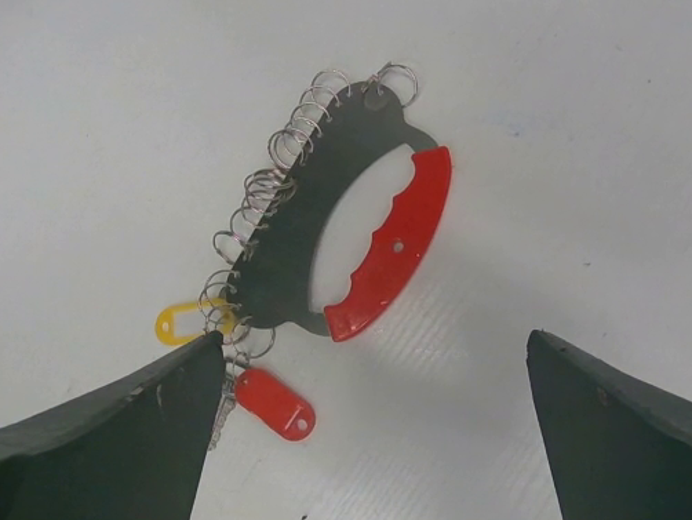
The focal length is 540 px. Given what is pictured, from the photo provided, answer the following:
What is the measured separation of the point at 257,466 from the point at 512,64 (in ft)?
0.84

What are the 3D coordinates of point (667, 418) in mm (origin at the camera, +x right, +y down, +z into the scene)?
(52, 26, 82)

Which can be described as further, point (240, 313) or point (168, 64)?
point (168, 64)

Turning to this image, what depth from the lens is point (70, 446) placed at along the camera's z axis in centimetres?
7.7

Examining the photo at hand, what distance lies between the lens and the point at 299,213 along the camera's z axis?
0.984ft

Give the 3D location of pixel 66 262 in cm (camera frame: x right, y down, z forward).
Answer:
(-16.7, 0.2, 33.1)

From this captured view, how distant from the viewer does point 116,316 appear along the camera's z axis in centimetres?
31.7

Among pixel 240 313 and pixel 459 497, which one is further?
pixel 240 313

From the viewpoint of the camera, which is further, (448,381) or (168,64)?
(168,64)

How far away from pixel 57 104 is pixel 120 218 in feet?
0.30

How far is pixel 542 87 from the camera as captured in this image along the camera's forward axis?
0.28 m

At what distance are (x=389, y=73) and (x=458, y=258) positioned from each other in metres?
0.11

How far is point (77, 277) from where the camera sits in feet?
1.07

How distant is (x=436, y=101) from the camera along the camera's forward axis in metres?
0.30

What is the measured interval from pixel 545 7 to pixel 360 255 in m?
0.17

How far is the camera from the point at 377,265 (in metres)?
0.28

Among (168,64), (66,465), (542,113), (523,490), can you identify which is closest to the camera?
(66,465)

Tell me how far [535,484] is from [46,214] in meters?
0.32

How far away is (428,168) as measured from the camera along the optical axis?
0.29 m

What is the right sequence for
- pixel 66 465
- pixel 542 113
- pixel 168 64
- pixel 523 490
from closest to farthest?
pixel 66 465, pixel 523 490, pixel 542 113, pixel 168 64

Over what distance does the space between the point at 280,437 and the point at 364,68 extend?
0.21m

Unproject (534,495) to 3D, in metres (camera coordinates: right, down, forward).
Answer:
(0.091, 0.114, 0.250)

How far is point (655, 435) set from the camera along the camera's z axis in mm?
78
